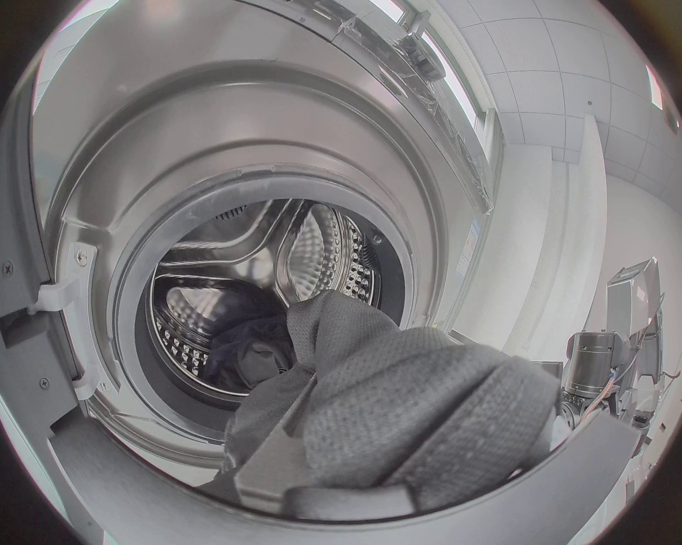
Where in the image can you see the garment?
[412,411]

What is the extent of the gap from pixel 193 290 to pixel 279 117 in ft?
1.325

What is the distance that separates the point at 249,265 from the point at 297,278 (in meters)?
0.122

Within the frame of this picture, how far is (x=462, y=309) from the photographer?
82.29 inches

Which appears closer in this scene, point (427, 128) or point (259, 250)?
point (427, 128)

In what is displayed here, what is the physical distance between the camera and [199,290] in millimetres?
346

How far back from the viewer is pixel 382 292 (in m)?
0.259

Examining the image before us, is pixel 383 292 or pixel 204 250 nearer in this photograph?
pixel 383 292

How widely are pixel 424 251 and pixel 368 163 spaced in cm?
13.1

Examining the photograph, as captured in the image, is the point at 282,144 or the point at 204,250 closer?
the point at 282,144

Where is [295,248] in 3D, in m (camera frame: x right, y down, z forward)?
(-0.107, -0.055, 0.428)

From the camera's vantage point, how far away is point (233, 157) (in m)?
0.088

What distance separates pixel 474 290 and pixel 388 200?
249.2 cm

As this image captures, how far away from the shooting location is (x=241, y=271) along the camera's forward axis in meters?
0.377

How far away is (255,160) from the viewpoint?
0.095m

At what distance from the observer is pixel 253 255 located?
37.2 centimetres

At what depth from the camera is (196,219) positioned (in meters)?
0.087

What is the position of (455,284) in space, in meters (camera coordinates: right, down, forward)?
(0.203, 0.022, 0.295)
